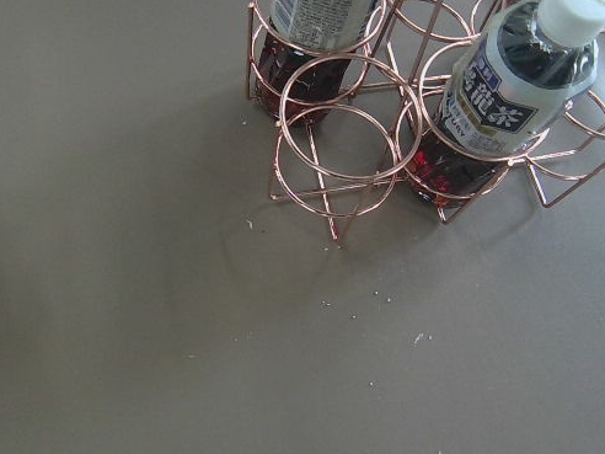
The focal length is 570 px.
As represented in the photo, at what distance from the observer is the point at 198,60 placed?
477 millimetres

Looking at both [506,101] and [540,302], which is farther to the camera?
[540,302]

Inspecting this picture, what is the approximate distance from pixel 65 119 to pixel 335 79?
21.0 centimetres

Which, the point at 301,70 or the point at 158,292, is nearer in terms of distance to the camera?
the point at 301,70

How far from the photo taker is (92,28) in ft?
1.560

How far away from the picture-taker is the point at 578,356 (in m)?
0.426

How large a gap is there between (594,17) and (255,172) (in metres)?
0.261

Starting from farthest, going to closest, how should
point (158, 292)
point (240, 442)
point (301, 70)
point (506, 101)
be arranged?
point (158, 292) > point (240, 442) > point (301, 70) > point (506, 101)

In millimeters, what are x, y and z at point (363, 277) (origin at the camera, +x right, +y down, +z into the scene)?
(46, 38, 428)

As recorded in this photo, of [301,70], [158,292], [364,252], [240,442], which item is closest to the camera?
[301,70]

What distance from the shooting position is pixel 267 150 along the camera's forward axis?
1.497 feet

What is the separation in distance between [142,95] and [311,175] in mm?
150

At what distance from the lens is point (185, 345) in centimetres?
39.7

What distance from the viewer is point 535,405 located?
409mm

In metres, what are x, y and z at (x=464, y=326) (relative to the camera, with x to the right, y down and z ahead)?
(0.120, 0.074, 0.424)

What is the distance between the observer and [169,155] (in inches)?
17.50

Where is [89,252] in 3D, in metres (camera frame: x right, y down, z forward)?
(-0.153, 0.019, 0.412)

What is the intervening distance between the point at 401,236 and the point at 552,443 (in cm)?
18.2

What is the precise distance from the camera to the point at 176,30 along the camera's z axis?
0.485m

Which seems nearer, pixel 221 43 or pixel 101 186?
pixel 101 186

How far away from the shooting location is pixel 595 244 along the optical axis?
0.461 meters

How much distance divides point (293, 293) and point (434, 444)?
0.144 m

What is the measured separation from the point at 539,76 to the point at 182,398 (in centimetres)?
29.2
